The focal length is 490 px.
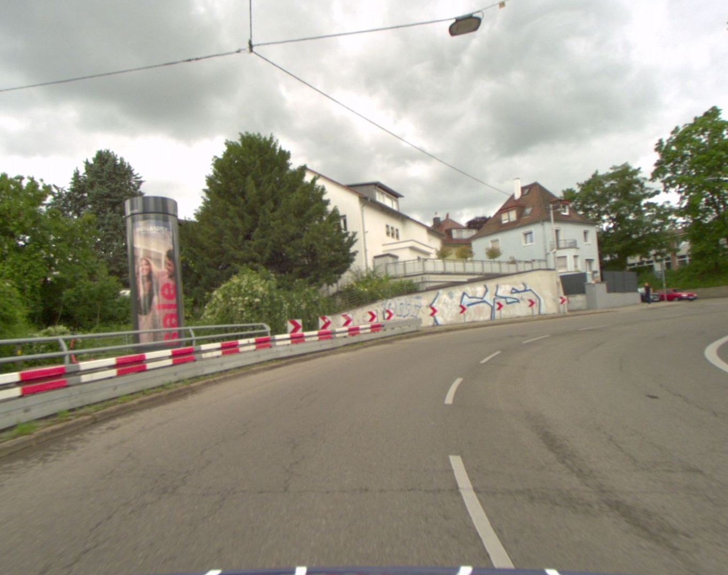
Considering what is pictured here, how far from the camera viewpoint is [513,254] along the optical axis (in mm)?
51556

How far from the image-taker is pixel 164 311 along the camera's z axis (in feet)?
41.6

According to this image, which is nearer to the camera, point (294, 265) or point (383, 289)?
point (294, 265)

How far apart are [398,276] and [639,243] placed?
46.7m

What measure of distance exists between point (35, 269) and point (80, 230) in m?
5.36

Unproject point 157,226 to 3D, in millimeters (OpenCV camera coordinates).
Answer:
(-5712, -1661, 12832)

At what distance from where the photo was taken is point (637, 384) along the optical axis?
11.3 metres

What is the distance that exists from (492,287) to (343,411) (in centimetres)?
2875

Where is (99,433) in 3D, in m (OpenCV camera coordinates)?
(-3.89, 2.12, 6.53)

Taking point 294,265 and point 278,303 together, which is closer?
point 278,303

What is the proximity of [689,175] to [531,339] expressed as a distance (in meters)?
44.7

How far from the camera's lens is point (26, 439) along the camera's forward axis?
5.55 meters

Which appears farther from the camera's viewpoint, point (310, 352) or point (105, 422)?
point (310, 352)

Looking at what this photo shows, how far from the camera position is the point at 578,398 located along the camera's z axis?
382 inches

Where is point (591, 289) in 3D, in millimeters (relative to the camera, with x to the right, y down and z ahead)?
(18381, 309, 43453)

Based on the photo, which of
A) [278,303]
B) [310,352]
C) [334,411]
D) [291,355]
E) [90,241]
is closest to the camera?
[334,411]

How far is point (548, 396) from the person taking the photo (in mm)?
9906

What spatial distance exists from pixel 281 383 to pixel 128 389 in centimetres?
387

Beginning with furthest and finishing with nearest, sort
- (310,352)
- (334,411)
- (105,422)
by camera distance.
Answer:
(310,352) → (334,411) → (105,422)

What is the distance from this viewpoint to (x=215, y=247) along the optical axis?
27.3 metres

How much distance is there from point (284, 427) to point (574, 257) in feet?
150

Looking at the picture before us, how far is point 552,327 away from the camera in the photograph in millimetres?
27554

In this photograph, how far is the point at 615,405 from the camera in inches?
359
